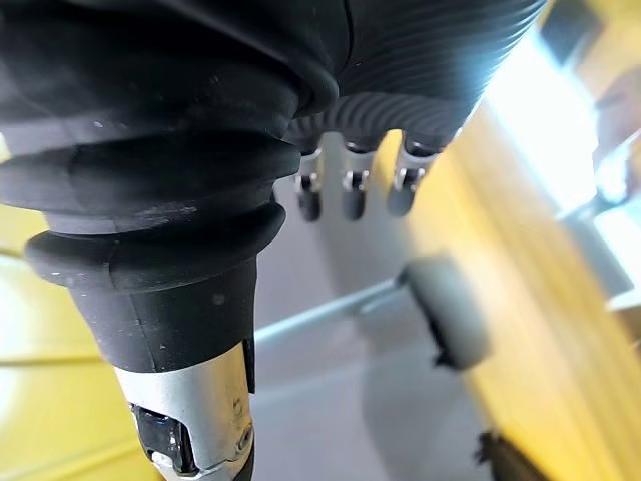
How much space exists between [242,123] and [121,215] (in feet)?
0.090

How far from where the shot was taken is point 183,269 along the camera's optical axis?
61mm

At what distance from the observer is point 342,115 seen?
0.098 m

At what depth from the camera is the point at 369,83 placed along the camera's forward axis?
0.281ft

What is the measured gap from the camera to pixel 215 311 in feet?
0.246

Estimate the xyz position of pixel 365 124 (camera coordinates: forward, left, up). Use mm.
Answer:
(105, -18, 45)

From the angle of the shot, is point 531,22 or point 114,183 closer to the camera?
point 114,183

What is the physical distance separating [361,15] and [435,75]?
0.032 meters

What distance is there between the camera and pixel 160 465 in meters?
0.094

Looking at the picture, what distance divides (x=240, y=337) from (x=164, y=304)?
24 mm

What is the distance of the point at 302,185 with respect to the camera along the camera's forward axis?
0.562 ft

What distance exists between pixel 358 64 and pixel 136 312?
81 mm

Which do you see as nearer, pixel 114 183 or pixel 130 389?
pixel 114 183

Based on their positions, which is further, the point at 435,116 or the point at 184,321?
the point at 435,116

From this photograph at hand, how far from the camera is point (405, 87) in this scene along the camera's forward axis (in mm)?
89

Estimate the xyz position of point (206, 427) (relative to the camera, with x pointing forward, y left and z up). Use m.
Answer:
(0.086, 0.030, -0.050)

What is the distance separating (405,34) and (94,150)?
0.069 m

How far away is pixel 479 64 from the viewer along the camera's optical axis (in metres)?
0.080

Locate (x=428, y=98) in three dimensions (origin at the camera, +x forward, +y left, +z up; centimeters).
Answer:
(9.4, -3.6, 4.8)

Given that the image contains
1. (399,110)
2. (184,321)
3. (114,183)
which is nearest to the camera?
(114,183)

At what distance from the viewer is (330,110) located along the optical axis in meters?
0.091

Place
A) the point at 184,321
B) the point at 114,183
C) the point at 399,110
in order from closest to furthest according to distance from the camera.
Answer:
the point at 114,183 → the point at 184,321 → the point at 399,110

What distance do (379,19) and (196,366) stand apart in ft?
0.301
